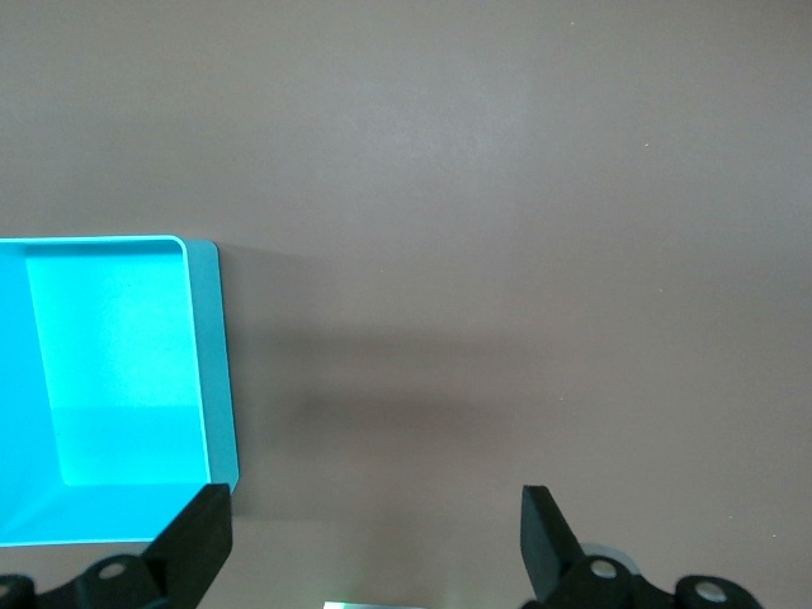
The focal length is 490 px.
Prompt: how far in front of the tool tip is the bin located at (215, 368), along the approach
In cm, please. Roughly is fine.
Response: 37 cm

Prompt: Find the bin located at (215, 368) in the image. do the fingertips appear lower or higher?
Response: Lower

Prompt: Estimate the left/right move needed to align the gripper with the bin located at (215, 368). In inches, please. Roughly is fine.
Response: Left 8 in

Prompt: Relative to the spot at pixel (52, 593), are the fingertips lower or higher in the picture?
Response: Higher

